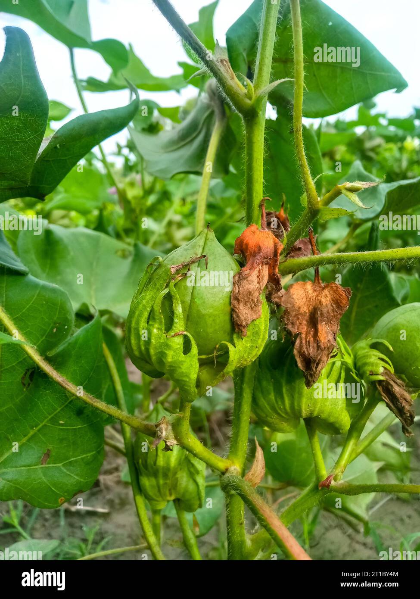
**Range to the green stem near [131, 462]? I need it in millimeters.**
229 millimeters

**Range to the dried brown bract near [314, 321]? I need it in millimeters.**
188 millimeters

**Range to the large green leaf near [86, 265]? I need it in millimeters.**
307 millimeters

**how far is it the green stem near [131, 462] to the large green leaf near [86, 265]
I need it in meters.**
0.105 meters

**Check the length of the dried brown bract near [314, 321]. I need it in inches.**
1.6 inches

